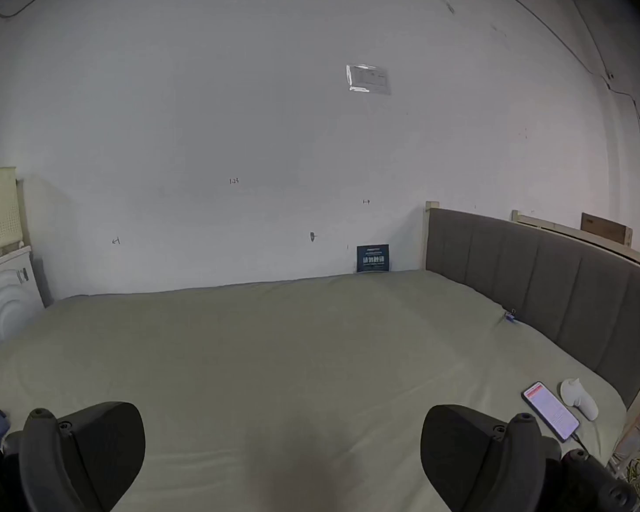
What's the depth of pixel (x=395, y=154) in this frame? Use cm. Round it. Number only. Answer: 117
how about pixel (x=227, y=350), is it farther than 110 centimeters from the camera
True or false? Answer: false
whats closer to the camera pixel (x=251, y=366) or pixel (x=333, y=175) Answer: pixel (x=251, y=366)
Which is more close to camera, pixel (x=406, y=431) or pixel (x=229, y=144)? Answer: pixel (x=406, y=431)
Estimate the camera's range to pixel (x=208, y=257). Use cm. Round it. Number only. Answer: 108
Estimate the real-world distance between pixel (x=406, y=431) and pixel (x=208, y=257). Use cm. Round it. Number only. Answer: 104
